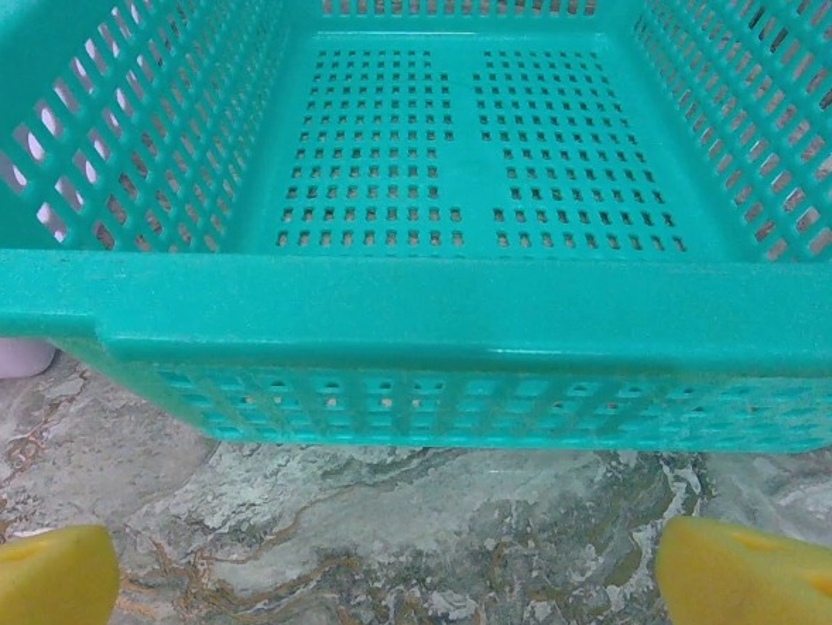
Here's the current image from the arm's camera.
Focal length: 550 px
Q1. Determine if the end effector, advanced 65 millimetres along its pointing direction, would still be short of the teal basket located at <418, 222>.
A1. Yes

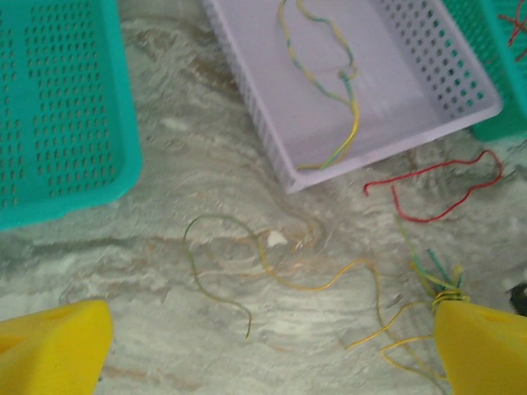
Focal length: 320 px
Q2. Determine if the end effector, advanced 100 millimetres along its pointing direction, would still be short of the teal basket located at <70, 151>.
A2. Yes

